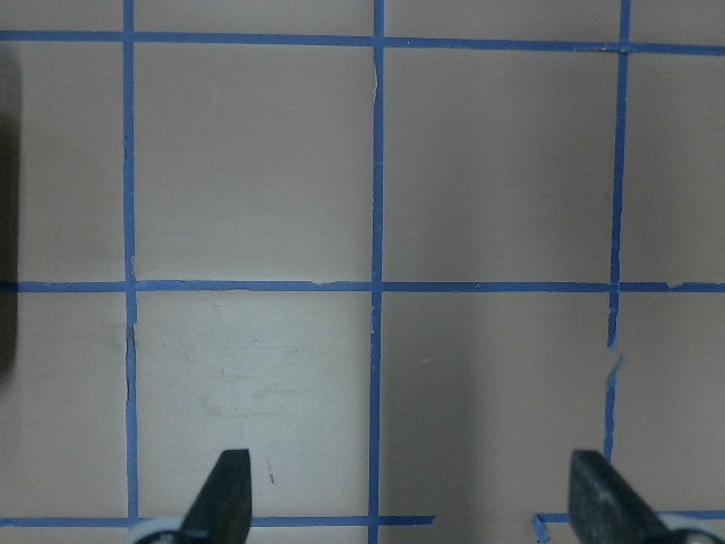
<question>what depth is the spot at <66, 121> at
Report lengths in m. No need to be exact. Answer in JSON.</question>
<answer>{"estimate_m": 0.51}</answer>
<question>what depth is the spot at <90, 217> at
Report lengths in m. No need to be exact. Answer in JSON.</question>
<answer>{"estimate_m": 0.51}</answer>
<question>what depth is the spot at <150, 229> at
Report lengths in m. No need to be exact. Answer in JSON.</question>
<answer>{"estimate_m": 0.51}</answer>
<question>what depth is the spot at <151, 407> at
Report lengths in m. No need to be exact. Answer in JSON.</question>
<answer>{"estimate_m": 0.52}</answer>
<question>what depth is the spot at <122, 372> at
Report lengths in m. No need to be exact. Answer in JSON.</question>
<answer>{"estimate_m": 0.52}</answer>
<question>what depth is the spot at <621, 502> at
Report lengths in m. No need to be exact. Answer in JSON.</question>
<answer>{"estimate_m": 0.12}</answer>
